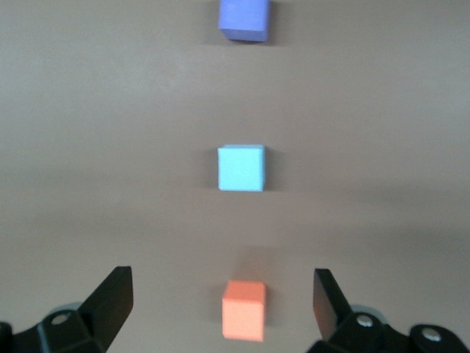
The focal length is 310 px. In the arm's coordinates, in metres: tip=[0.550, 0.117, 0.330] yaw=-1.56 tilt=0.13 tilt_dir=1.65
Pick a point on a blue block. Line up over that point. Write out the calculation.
Blue block: at (241, 168)
Where the gripper would land: (262, 179)
Gap right in the picture: about -0.030 m
Gap up in the picture: about 0.016 m
Picture right, in the arm's axes = (cos(yaw), sin(yaw)) = (cos(-1.56), sin(-1.56)) = (0.011, -1.000)
Picture up, in the arm's axes = (-sin(yaw), cos(yaw)) = (1.000, 0.011)
Move = gap right * picture right + gap up * picture up = -0.030 * (0.011, -1.000) + 0.016 * (1.000, 0.011) = (0.016, 0.030) m
Target = tip + move = (0.550, 0.117) + (0.016, 0.030) = (0.566, 0.147) m
Length of the move = sqrt(0.016^2 + 0.030^2) = 0.034 m
Already lined up (within 0.02 m)? 0.034 >= 0.02, so no
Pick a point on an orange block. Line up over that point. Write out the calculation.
Orange block: at (245, 310)
Where the gripper would land: (262, 179)
Gap right in the picture: about -0.029 m
Gap up in the picture: about -0.204 m
Picture right, in the arm's axes = (cos(yaw), sin(yaw)) = (cos(-1.56), sin(-1.56)) = (0.011, -1.000)
Picture up, in the arm's axes = (-sin(yaw), cos(yaw)) = (1.000, 0.011)
Move = gap right * picture right + gap up * picture up = -0.029 * (0.011, -1.000) + (-0.204) * (1.000, 0.011) = (-0.204, 0.027) m
Target = tip + move = (0.550, 0.117) + (-0.204, 0.027) = (0.346, 0.144) m
Length of the move = sqrt((-0.204)^2 + 0.027^2) = 0.206 m
Already lined up (within 0.02 m)? 0.206 >= 0.02, so no
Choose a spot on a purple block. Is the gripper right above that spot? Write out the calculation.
Purple block: at (245, 10)
Where the gripper would land: (262, 179)
Gap right in the picture: about -0.020 m
Gap up in the picture: about 0.226 m
Picture right, in the arm's axes = (cos(yaw), sin(yaw)) = (cos(-1.56), sin(-1.56)) = (0.011, -1.000)
Picture up, in the arm's axes = (-sin(yaw), cos(yaw)) = (1.000, 0.011)
Move = gap right * picture right + gap up * picture up = -0.020 * (0.011, -1.000) + 0.226 * (1.000, 0.011) = (0.226, 0.022) m
Target = tip + move = (0.550, 0.117) + (0.226, 0.022) = (0.776, 0.139) m
Length of the move = sqrt(0.226^2 + 0.022^2) = 0.227 m
Lined up (within 0.02 m)? 0.227 >= 0.02, so no
